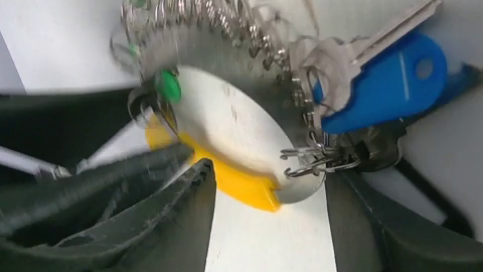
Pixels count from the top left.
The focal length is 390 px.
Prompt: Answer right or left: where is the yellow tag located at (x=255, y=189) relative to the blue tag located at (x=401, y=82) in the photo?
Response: left

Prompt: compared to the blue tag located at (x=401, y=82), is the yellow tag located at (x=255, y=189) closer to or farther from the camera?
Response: farther

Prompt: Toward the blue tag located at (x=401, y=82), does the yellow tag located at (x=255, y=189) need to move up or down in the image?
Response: up

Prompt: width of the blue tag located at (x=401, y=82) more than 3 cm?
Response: no

